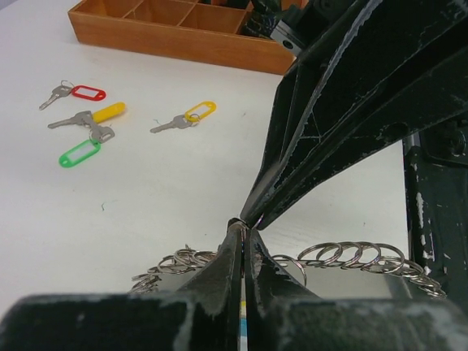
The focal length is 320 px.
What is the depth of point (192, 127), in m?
0.396
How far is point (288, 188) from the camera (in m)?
0.138
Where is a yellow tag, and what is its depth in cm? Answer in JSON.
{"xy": [205, 109], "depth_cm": 41.8}
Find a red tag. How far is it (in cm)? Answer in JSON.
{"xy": [80, 91], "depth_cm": 42.9}
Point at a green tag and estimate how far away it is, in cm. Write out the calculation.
Location: (89, 148)
Edges: (60, 165), (98, 142)
Apparent size = √((98 - 60)² + (165 - 142)²) = 44 px
True size ≈ 4.7 cm
Depth = focal length × true size / apparent size = 320 × 4.7 / 44 = 34.2 cm
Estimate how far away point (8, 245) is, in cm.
28.8
